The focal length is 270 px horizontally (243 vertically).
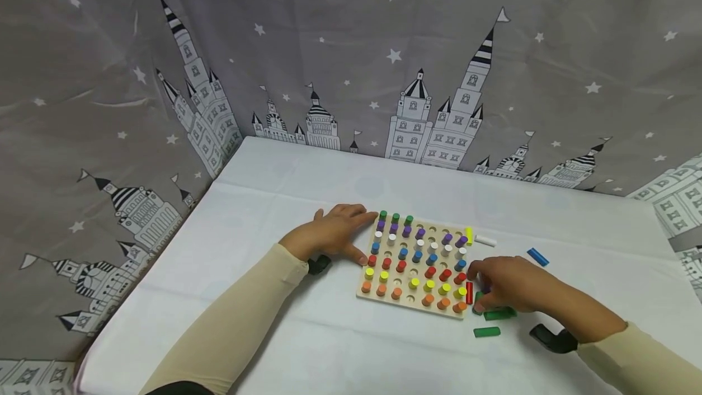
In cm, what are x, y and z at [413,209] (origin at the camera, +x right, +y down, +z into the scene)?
(13.8, 3.0, 58.5)

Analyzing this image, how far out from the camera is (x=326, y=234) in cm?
43.9

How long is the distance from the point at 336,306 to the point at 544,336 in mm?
314

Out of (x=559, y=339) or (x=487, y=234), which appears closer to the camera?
(x=559, y=339)

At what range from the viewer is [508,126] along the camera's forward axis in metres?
0.540

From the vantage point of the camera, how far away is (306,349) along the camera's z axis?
1.402 ft

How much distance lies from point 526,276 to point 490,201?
9.78 inches

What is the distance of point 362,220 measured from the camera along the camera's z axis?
20.45 inches

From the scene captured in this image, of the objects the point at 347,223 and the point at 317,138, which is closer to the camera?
the point at 347,223

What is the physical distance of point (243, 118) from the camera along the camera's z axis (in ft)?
2.329

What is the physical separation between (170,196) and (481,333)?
2.013 feet

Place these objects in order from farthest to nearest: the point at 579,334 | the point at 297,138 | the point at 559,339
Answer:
the point at 297,138, the point at 559,339, the point at 579,334

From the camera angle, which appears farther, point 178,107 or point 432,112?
point 432,112

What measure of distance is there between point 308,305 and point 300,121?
0.449 m

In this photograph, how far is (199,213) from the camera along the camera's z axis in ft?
1.932

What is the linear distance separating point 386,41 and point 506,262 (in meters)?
0.469

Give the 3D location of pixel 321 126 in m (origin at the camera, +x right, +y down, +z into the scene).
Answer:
(-0.070, -0.190, 0.650)

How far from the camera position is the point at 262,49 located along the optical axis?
0.524 metres

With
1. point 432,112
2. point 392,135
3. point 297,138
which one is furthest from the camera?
point 297,138

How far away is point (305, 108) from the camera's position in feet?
1.985

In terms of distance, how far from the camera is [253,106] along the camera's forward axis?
669mm

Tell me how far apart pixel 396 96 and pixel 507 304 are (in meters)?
0.464

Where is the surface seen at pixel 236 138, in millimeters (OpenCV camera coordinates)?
(-306, -176, 745)
